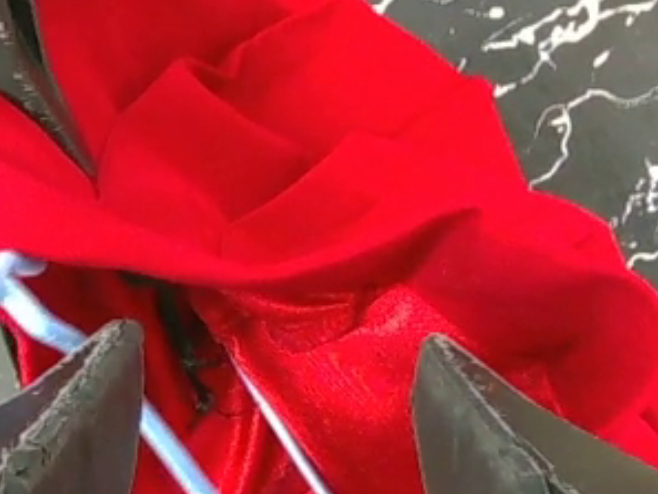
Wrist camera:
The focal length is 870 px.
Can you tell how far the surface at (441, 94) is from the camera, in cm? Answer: about 41.8 centimeters
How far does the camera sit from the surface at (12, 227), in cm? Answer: about 14.7 centimeters
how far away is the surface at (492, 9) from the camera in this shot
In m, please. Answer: about 0.466 meters
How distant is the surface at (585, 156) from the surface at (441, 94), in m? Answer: about 0.079 meters
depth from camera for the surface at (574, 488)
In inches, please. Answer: about 3.2 inches
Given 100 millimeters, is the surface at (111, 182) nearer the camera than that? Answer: no
